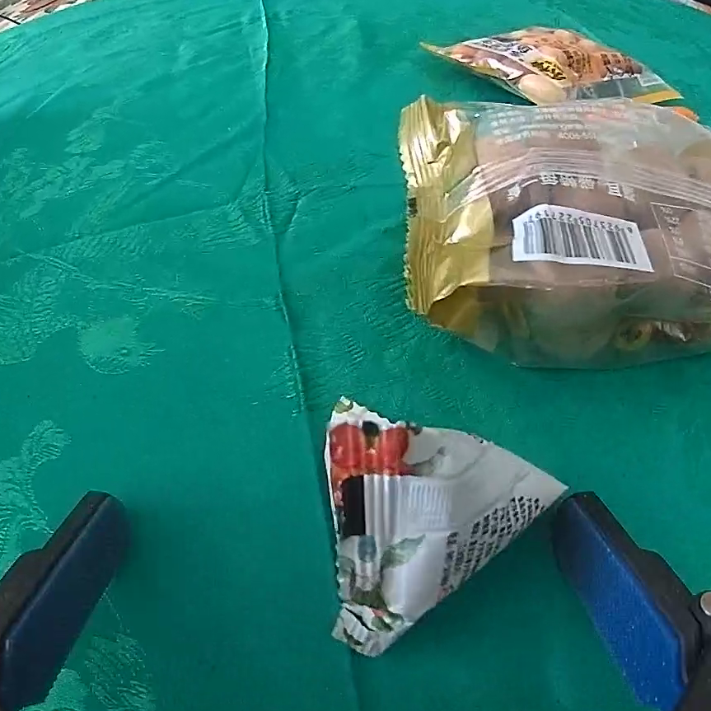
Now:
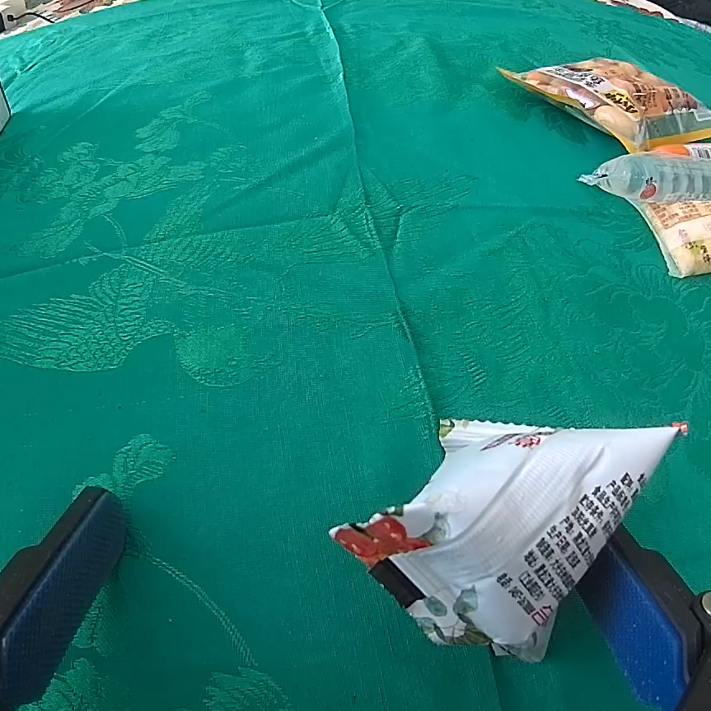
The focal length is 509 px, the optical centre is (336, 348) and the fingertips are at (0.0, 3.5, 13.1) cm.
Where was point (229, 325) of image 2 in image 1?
[125, 316]
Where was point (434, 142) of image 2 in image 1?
[345, 123]
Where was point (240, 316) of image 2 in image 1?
[135, 307]
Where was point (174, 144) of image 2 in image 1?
[99, 144]
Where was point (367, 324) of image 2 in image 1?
[247, 308]
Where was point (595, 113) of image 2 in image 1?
[519, 82]
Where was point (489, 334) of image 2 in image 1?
[373, 312]
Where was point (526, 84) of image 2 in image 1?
[451, 58]
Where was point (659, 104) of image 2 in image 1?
[595, 70]
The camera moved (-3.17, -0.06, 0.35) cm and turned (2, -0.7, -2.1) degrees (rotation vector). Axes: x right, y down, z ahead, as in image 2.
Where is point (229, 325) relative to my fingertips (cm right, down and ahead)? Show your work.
Same point in image 1: (125, 316)
Lens distortion: too large to triangulate
Depth: about 14.3 cm
Right of the camera = (x - centre x) * depth / focal length = (229 - 336) * 14.3 / 509 = -3.0 cm
Down from the camera = (y - centre y) * depth / focal length = (325 - 348) * 14.3 / 509 = -0.6 cm
From the fingertips = (right, down, depth) - fingertips = (-3.0, -0.6, 14.3) - (0.0, 3.5, 13.1) = (-3.0, -4.1, 1.2) cm
Would the fingertips close on that exact spot? no
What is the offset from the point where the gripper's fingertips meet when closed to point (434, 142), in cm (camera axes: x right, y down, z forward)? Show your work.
Same point in image 1: (345, 123)
Lens distortion: too large to triangulate
Depth: about 20.2 cm
Right of the camera: about 4.2 cm
Down from the camera: about -8.8 cm
From the fingertips = (right, down, depth) - fingertips = (4.2, -8.8, 20.2) - (0.0, 3.5, 13.1) = (4.2, -12.3, 7.1) cm
Would the fingertips close on that exact spot? no
